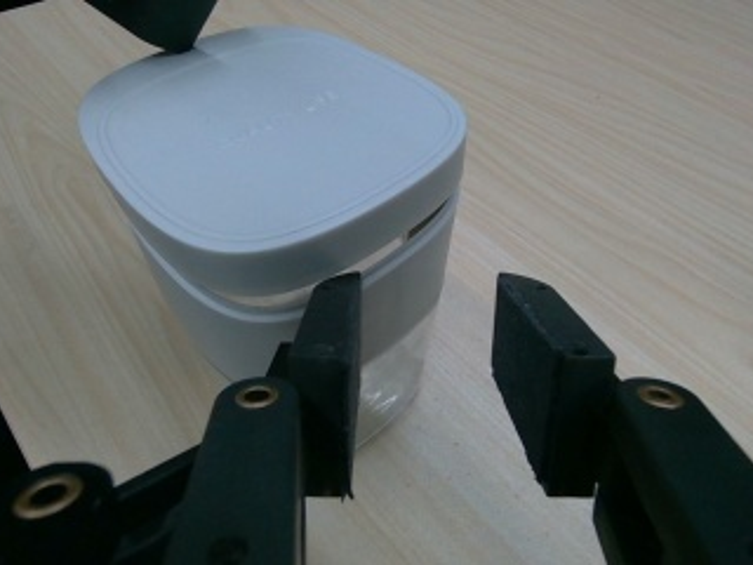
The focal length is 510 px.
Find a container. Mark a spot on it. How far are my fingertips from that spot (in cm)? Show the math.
Where the fingertips would meet: at (425, 312), depth ≈ 11.2 cm
Container: at (274, 142), depth ≈ 11.2 cm
Forward = object depth - fingertip depth = 11.2 - 11.2 = 0.0 cm
Right of the fingertips ≈ -3.3 cm
Down from the fingertips ≈ -3.7 cm
Distance = √(forward² + right² + down²) = √(0.0² + (-3.3)² + (-3.7)²) = 5.0 cm
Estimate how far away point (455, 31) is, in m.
0.378
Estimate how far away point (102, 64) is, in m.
0.332
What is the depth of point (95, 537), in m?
0.058
